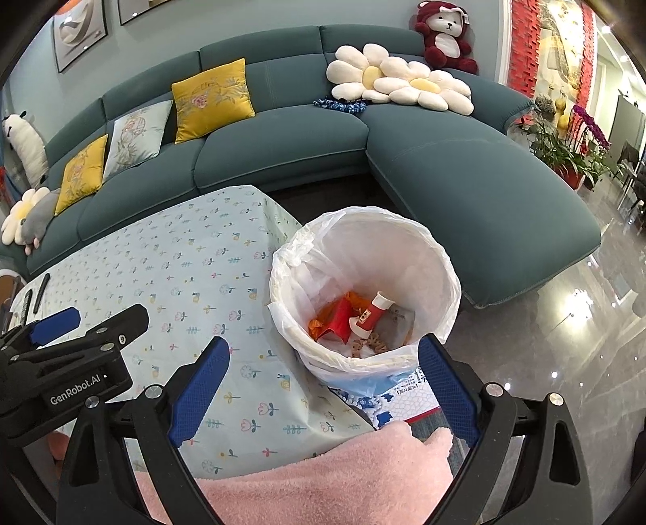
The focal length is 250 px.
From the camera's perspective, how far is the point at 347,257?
0.462m

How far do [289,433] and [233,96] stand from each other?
1331 mm

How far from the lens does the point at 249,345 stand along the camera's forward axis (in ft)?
1.006

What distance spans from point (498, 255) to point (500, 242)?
1.28 inches

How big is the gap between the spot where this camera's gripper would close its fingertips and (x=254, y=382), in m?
0.196

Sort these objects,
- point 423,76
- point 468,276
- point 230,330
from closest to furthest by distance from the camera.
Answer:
point 230,330
point 468,276
point 423,76

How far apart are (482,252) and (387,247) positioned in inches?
9.13

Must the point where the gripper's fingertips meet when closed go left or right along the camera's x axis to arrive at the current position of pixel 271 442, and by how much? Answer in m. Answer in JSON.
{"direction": "left", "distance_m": 0.060}

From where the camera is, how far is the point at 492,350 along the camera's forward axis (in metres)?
0.690

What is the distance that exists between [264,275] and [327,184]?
1038mm

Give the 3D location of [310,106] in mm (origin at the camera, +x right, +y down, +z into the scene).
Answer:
(-69, -819, 1051)

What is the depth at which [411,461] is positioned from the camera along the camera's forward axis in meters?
0.166

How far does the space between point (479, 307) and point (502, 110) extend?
1.187m

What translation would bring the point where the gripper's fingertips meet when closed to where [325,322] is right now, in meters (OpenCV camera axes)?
(0.000, 0.065, 0.369)

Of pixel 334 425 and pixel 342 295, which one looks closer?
pixel 334 425

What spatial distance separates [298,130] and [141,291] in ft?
2.655

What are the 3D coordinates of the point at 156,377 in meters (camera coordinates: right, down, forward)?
(-0.242, 0.153, 0.277)

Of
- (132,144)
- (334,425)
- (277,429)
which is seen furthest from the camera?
(132,144)

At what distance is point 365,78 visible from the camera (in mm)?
1093

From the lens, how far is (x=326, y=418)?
275 millimetres

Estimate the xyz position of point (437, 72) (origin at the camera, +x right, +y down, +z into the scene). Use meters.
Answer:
(0.659, -1.165, 1.009)

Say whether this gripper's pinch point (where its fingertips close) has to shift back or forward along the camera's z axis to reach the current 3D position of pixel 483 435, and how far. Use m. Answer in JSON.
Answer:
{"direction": "back", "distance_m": 0.078}

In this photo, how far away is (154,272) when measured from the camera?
405 millimetres

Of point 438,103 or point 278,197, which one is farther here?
point 278,197

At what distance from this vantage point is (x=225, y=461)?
21.2 centimetres

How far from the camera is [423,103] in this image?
3.102 feet

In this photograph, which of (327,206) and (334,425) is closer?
(334,425)
